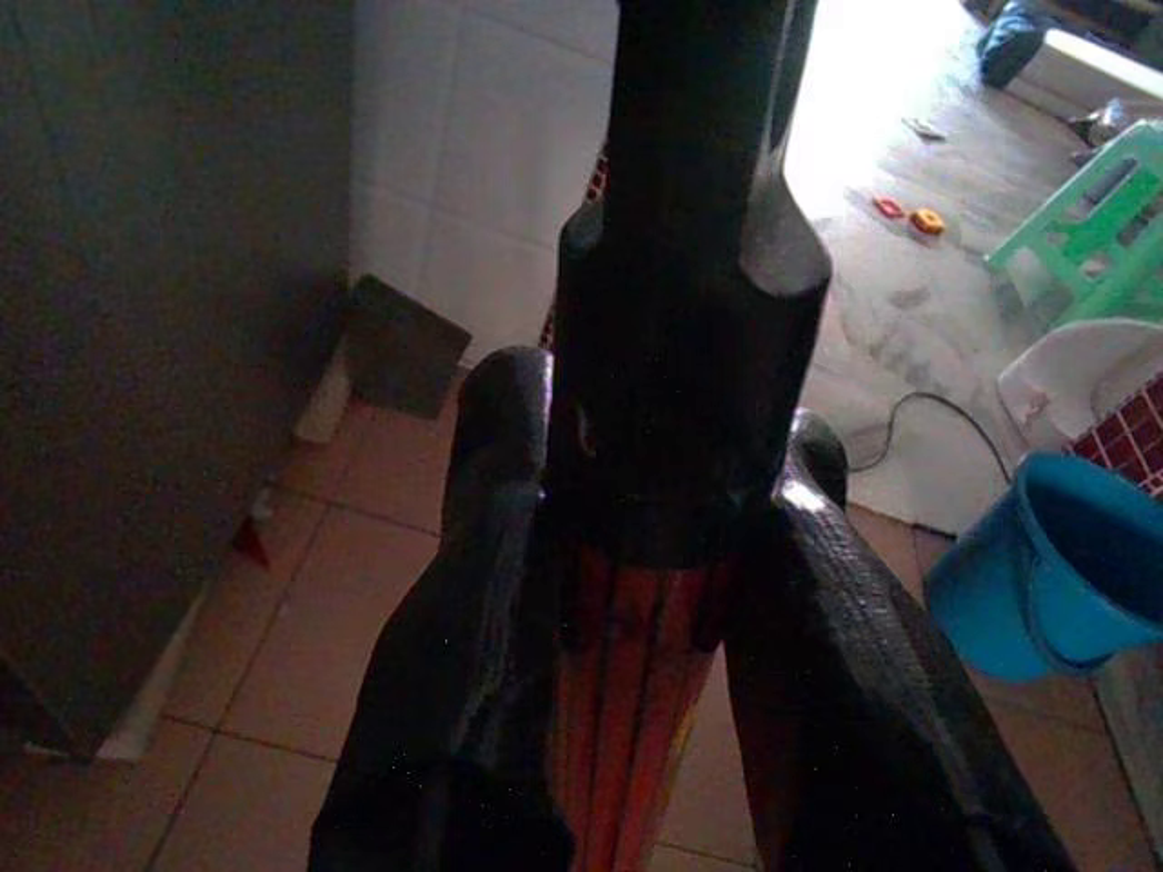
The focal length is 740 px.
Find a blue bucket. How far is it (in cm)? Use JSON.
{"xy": [1054, 582], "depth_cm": 83.8}
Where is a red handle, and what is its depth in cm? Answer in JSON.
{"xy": [627, 711], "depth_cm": 9.0}
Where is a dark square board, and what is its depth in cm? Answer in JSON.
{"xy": [404, 344], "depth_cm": 92.0}
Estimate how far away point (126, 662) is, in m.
0.567
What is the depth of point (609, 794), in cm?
10.4
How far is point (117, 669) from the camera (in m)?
0.555
